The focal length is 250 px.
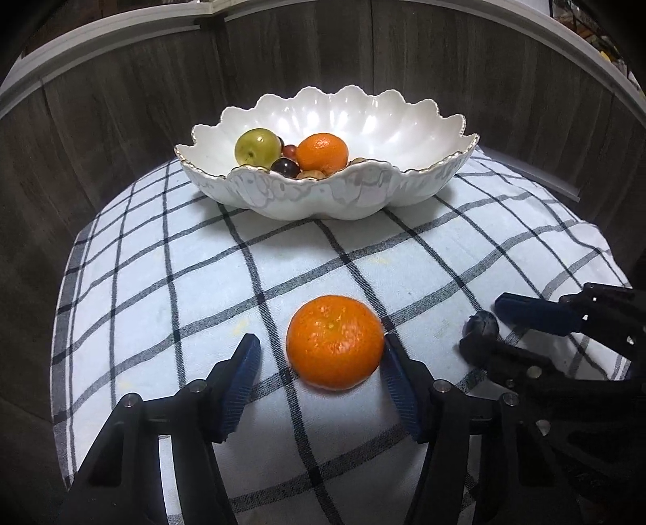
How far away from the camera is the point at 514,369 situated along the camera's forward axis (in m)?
0.08

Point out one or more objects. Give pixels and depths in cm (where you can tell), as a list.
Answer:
- dark wood-grain wall (121, 101)
- white scalloped bowl (323, 194): 13.3 cm
- orange (335, 342): 9.6 cm

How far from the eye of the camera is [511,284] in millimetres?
140

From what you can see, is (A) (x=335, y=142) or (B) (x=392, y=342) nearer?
(B) (x=392, y=342)

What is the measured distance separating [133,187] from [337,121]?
32.2 cm

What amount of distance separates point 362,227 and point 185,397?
0.539 ft

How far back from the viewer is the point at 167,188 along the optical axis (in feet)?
0.86

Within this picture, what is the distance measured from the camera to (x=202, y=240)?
191mm

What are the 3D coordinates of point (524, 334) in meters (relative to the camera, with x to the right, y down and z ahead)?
(0.132, 0.038, 0.115)

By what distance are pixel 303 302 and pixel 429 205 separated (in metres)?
0.14

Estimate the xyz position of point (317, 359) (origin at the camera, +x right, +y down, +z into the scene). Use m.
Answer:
(-0.001, 0.034, 0.095)

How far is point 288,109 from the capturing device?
288mm

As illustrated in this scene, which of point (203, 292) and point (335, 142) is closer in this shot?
point (203, 292)

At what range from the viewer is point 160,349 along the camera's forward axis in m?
0.13

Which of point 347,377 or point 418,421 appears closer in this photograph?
point 418,421

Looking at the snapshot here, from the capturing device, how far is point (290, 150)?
0.24 meters

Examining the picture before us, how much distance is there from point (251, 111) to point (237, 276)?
245 mm

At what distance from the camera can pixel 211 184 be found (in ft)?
0.48
